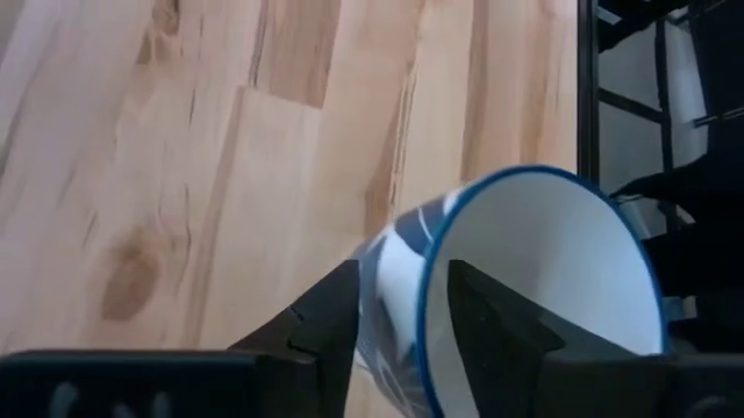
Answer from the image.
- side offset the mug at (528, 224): 4 cm right
